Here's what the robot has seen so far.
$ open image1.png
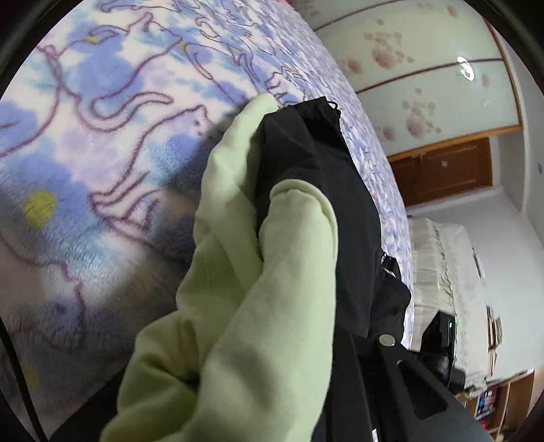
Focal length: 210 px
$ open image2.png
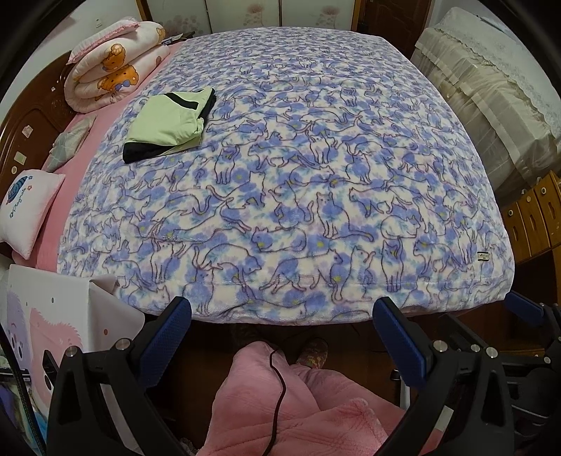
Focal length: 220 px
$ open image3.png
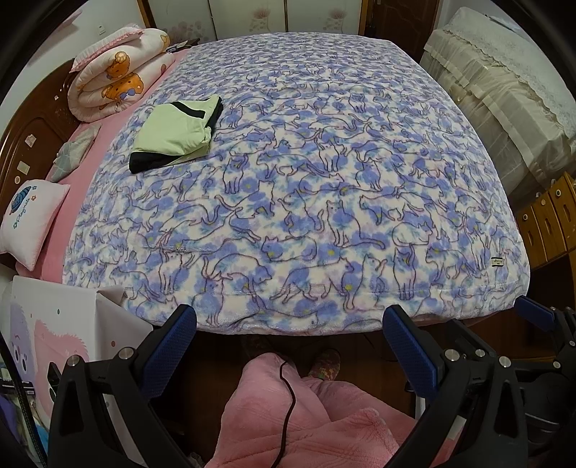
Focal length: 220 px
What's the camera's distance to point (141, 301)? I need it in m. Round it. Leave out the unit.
0.4
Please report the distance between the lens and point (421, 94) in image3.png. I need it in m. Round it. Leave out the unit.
0.6
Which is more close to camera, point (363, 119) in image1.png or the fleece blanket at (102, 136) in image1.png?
fleece blanket at (102, 136) in image1.png
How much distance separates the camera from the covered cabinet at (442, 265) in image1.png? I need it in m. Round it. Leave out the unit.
1.3
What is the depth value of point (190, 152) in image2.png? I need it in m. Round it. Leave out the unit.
0.5
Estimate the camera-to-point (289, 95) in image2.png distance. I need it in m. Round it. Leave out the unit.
0.6
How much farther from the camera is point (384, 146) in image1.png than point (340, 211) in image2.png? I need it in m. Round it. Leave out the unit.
1.3
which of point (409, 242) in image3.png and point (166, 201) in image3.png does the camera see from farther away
point (166, 201) in image3.png
